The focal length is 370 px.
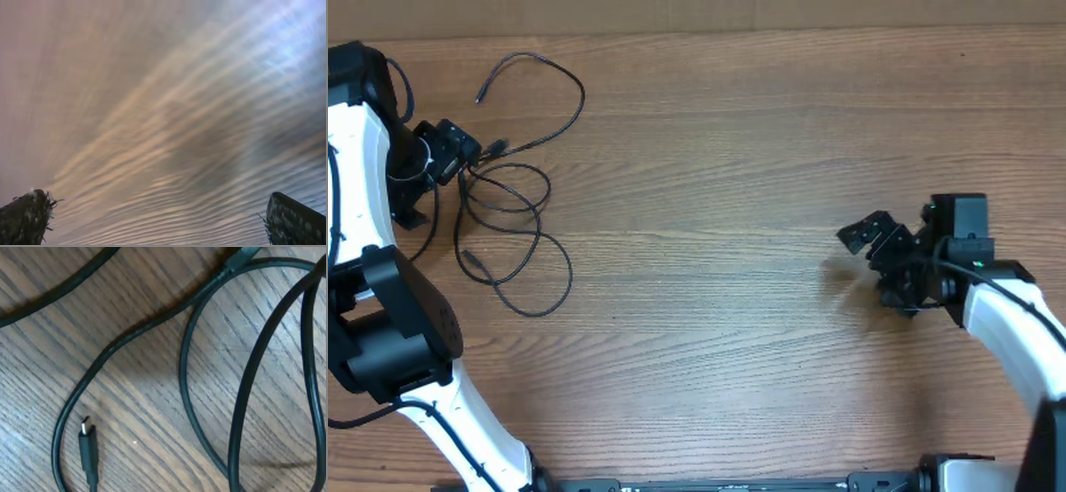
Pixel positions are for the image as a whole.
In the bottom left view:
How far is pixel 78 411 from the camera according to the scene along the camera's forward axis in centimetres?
20.5

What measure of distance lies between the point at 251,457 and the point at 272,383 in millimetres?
48

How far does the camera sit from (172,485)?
221 millimetres

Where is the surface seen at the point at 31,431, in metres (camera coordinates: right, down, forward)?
(-0.071, 0.034, 0.208)

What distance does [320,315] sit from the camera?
7.47 inches

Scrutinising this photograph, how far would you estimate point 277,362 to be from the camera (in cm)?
19.8

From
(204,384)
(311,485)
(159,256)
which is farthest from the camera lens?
(311,485)

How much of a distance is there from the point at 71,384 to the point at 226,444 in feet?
0.304

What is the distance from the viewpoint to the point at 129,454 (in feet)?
0.702

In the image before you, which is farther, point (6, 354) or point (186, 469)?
point (186, 469)

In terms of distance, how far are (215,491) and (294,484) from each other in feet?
0.167

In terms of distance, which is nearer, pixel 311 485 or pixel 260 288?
pixel 260 288

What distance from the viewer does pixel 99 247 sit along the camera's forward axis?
0.589 feet

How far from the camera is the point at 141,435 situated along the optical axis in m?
0.210

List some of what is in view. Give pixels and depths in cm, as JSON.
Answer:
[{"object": "small connector", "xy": [88, 436], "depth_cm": 20.3}]

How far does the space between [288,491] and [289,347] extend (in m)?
0.095

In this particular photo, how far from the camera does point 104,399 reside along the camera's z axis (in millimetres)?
204

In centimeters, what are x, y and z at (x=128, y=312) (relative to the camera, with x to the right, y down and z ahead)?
(-1.6, -2.7, 18.9)
